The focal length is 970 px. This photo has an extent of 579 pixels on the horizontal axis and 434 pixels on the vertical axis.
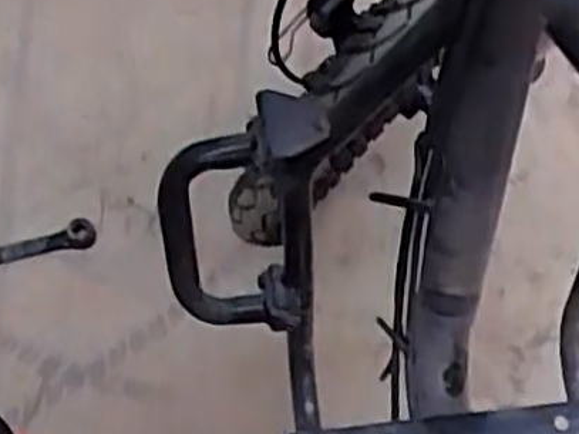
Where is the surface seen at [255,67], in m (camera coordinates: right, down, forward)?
(-0.037, -0.163, 1.065)

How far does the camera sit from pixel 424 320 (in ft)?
2.170

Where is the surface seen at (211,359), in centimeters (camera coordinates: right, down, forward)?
(-7.4, 13.5, 91.7)

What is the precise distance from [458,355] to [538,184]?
0.395 metres

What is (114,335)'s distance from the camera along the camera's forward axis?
0.950m

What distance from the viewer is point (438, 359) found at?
67.6 cm

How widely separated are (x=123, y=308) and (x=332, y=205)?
25.7cm

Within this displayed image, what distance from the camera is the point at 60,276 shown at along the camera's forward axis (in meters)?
0.981

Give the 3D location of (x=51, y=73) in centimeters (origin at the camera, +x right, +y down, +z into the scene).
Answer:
(-25.8, -15.6, 105.5)

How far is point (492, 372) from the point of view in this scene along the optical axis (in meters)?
0.977

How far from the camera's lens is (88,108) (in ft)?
3.531

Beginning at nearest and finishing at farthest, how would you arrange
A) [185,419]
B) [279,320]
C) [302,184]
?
1. [302,184]
2. [279,320]
3. [185,419]

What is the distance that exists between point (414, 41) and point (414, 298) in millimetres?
205

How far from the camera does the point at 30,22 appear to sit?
42.77 inches

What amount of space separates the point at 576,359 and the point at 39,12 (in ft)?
2.334

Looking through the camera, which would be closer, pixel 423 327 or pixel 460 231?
pixel 460 231

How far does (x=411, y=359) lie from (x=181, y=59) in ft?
1.789

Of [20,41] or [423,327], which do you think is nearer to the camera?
[423,327]

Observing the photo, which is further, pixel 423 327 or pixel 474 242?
pixel 423 327

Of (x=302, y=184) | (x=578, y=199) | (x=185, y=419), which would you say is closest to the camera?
(x=302, y=184)

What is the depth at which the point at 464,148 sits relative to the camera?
518mm

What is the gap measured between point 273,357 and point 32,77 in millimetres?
415

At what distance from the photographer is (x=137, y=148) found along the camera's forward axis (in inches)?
41.08
